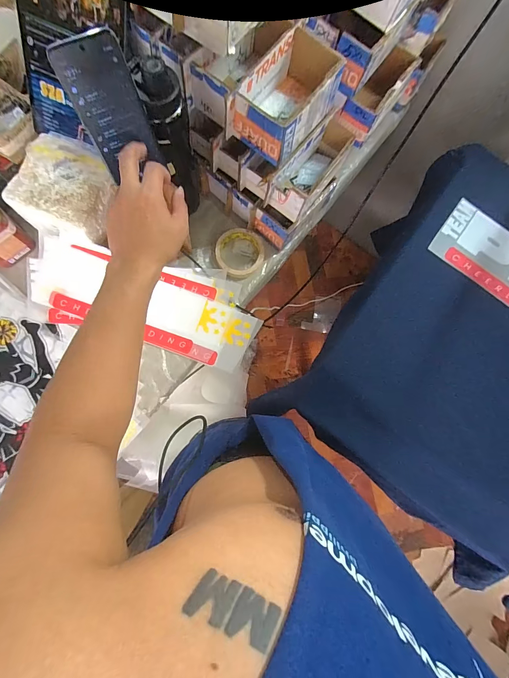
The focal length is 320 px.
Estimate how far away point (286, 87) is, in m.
0.430
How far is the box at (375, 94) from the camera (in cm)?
57.2
